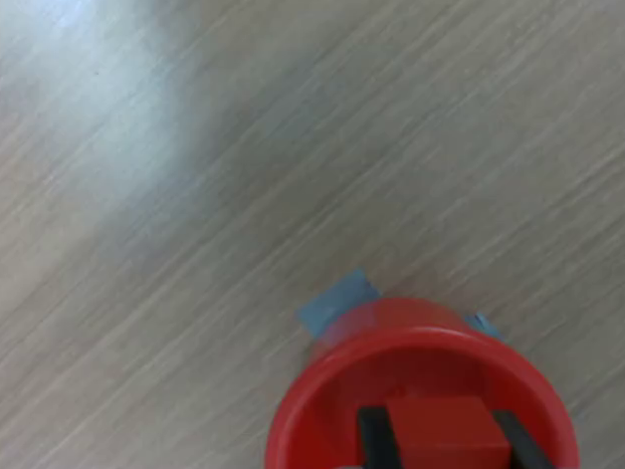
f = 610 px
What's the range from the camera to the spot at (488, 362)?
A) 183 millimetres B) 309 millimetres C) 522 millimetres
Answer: A) 183 millimetres
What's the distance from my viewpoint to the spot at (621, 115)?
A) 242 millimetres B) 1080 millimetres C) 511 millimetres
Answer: A) 242 millimetres
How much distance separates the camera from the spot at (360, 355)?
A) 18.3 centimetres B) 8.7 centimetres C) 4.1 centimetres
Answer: A) 18.3 centimetres
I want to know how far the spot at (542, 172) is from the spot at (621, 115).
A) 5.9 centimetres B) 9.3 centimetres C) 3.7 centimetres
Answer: C) 3.7 centimetres
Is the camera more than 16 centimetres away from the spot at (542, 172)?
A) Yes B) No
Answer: A) Yes
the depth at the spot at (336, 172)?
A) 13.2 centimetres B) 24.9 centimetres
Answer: B) 24.9 centimetres
